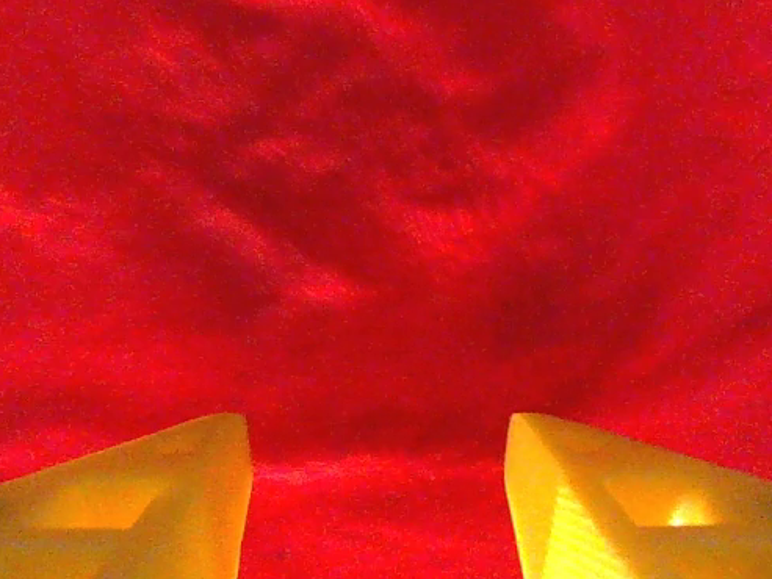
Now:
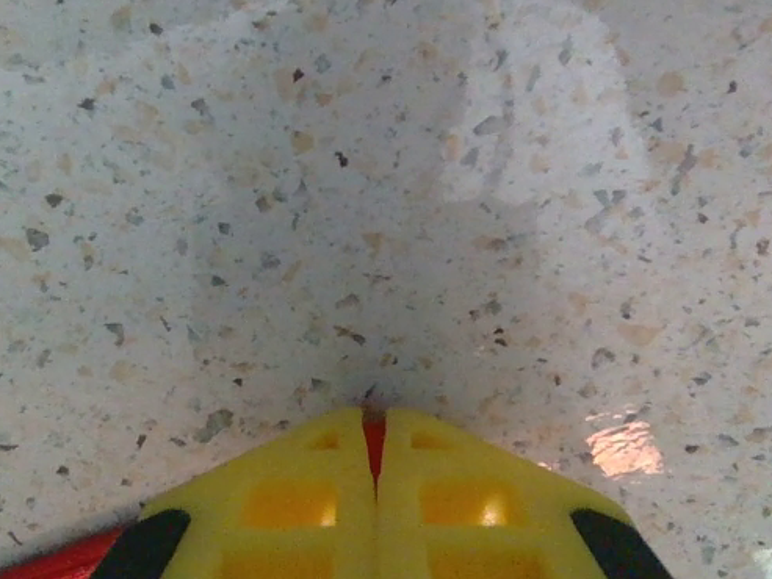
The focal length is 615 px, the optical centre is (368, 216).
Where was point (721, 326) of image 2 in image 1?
out of view
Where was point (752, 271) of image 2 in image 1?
out of view
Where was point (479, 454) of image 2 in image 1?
on the gripper
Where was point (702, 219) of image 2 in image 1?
out of view
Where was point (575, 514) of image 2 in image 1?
on the gripper
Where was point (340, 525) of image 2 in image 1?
on the gripper
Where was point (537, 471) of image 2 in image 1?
on the gripper
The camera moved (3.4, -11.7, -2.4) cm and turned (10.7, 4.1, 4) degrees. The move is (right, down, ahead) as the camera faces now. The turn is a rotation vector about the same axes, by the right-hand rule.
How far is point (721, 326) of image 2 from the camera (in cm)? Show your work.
Match in image 1: out of view, so can't triangulate
Depth ≈ 9.1 cm
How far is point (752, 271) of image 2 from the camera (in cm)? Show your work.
Match in image 1: out of view, so can't triangulate
Depth ≈ 8.9 cm
